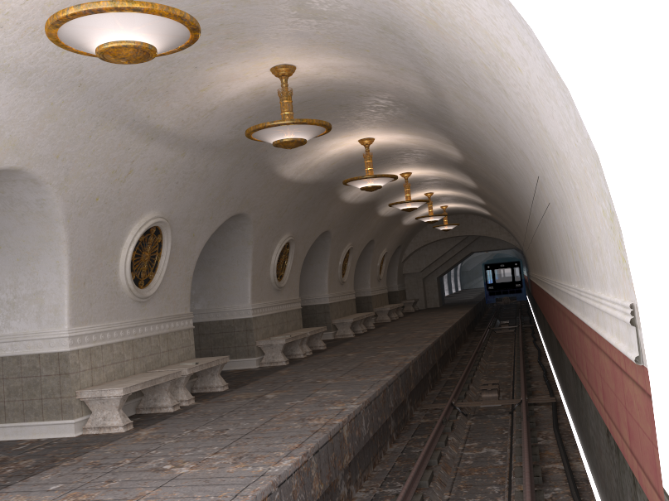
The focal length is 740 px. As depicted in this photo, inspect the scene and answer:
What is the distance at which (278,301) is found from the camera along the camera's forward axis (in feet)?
52.4

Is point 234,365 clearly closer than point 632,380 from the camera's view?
No

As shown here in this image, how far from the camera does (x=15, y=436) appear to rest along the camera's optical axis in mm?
8696

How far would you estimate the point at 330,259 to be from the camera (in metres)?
20.2

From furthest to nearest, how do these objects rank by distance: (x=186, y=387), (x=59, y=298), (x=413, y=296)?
(x=413, y=296), (x=186, y=387), (x=59, y=298)

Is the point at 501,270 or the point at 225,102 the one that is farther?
the point at 501,270

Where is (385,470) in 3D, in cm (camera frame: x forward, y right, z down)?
(964, 67, 286)

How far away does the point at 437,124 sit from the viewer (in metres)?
10.6

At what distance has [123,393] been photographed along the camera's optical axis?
8478 millimetres

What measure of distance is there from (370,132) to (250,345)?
483cm

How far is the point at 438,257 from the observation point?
1296 inches

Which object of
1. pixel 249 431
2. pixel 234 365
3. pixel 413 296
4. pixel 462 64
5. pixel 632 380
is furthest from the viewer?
pixel 413 296

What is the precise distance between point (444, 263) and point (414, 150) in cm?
2043

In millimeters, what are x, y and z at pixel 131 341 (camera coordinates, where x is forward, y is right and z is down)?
(9916, -2714, 1216)

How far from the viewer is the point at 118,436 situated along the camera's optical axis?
821 centimetres

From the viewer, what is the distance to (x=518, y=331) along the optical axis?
2785 centimetres

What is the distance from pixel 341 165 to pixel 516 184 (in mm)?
5514

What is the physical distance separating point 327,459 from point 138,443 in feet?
6.69

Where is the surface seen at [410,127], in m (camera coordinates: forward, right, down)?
(11.79, 1.23, -1.99)

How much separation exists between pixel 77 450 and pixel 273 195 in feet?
23.0

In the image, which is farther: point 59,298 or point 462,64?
point 59,298

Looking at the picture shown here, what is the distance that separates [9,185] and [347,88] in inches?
167

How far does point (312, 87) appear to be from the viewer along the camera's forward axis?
947 cm
